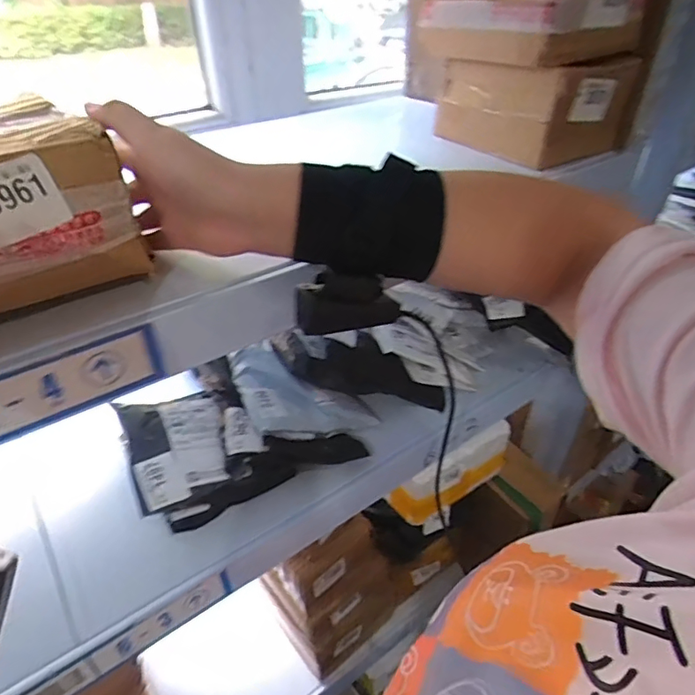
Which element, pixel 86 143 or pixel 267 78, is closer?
pixel 86 143

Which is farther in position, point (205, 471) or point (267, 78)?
point (267, 78)

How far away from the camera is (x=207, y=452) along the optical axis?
1.891ft

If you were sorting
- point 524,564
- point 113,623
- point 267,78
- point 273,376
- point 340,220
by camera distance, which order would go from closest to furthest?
point 524,564 → point 340,220 → point 113,623 → point 273,376 → point 267,78

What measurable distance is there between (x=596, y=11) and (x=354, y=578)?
2.595 ft

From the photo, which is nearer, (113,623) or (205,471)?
(113,623)

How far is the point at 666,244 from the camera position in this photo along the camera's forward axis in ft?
1.02

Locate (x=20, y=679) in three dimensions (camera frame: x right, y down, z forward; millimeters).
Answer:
(-276, 281, 435)

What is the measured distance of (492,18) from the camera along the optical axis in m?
0.54

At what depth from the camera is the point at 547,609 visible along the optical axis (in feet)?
0.82

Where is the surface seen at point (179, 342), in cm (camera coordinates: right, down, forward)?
(-11.8, -0.3, 36.2)

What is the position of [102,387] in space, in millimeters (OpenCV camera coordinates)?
(-161, 26, 338)

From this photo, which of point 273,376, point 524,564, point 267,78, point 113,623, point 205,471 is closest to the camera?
point 524,564

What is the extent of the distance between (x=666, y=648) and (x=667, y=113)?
0.62 metres

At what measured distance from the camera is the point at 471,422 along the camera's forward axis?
71.5 cm

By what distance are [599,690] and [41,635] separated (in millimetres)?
466

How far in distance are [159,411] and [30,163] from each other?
36.8cm

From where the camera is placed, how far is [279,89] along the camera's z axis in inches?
33.98

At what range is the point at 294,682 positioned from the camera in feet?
2.89

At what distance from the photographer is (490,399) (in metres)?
0.75

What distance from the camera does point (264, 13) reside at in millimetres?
779

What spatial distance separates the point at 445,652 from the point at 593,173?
1.740 ft

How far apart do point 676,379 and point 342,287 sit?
0.20m
